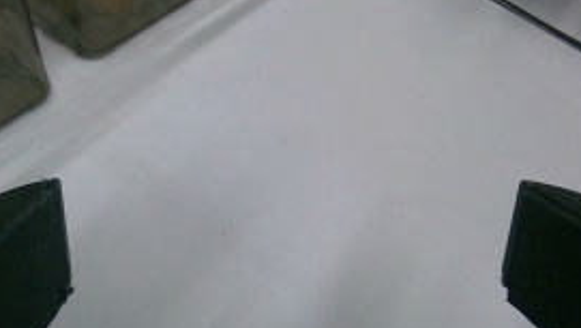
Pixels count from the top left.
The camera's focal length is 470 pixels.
Distance from camera: which is greater, the spot at pixel x=320, y=103 or the spot at pixel x=341, y=215?
a) the spot at pixel x=320, y=103 b) the spot at pixel x=341, y=215
a)
So how far is the spot at pixel x=341, y=215 from the spot at pixel x=369, y=281?
a) 0.210 meters b) 0.106 meters c) 0.027 meters d) 0.054 meters
c)
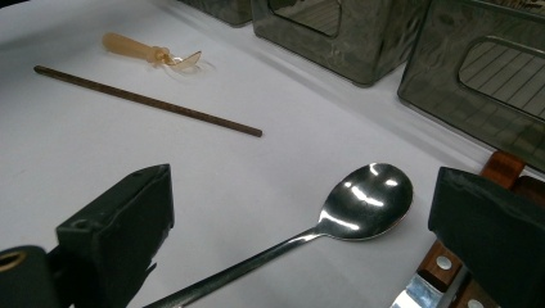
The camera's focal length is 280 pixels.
Distance from camera: which is greater, the spot at pixel x=401, y=204 or the spot at pixel x=460, y=234?
a) the spot at pixel x=401, y=204 b) the spot at pixel x=460, y=234
a)
So how far is the spot at pixel x=401, y=204 from the spot at pixel x=420, y=291?
a) 0.009 meters b) 0.018 meters c) 0.039 meters
c)
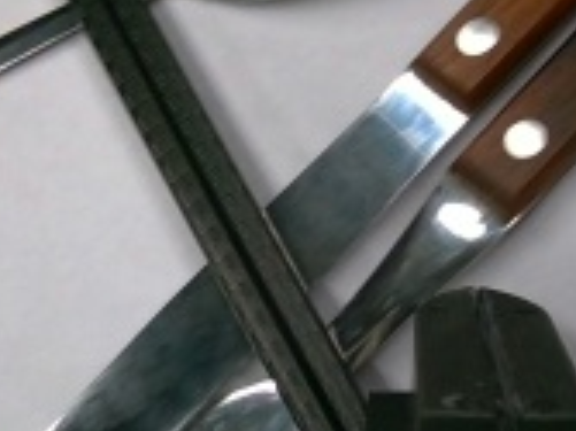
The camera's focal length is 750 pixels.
Distance from camera: which is greater, the spot at pixel x=236, y=325 or the spot at pixel x=101, y=87?
a) the spot at pixel x=236, y=325 b) the spot at pixel x=101, y=87
b)
So how far is the spot at pixel x=508, y=215 from the spot at pixel x=101, y=87?
a) 0.157 meters b) 0.071 meters c) 0.033 meters
b)
